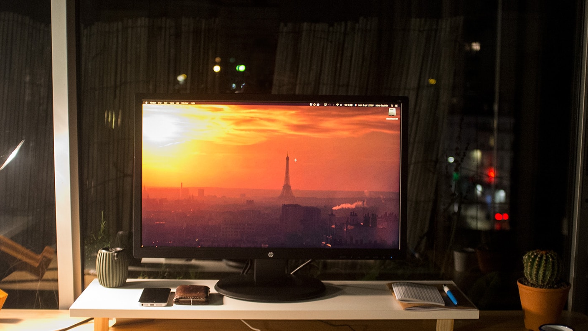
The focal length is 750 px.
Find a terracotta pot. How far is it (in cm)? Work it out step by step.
Position in the image: (542, 304)
Opposite edges: (522, 309), (568, 297)
Apparent size = √((568 - 522)² + (309 - 297)²) = 48 px
True size ≈ 9.7 cm
Depth = focal length × true size / apparent size = 750 × 9.7 / 48 = 151.6 cm
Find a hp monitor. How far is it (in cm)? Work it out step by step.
Position in the image: (269, 184)
Opposite edges: (133, 181), (404, 184)
Apparent size = √((404 - 133)² + (184 - 181)²) = 271 px
True size ≈ 55.0 cm
Depth = focal length × true size / apparent size = 750 × 55.0 / 271 = 152.2 cm
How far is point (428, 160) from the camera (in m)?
1.735
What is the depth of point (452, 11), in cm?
169.3
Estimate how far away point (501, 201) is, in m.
1.753
